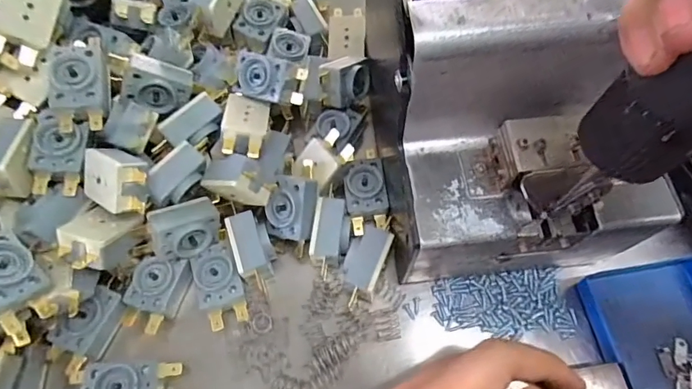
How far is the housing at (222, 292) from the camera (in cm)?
25.5
